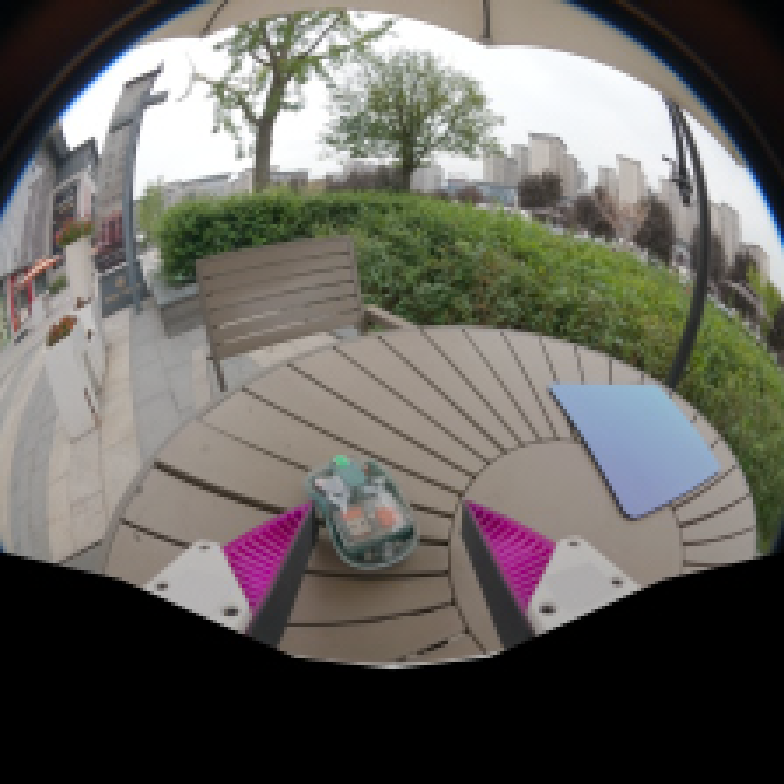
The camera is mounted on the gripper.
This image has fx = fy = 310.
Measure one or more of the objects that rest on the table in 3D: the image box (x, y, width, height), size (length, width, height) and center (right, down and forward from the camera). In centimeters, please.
1. green transparent container: [304, 458, 116, 112]; [6.9, 5.7, 3.0]; [-1.7, 8.6, 19.0] cm

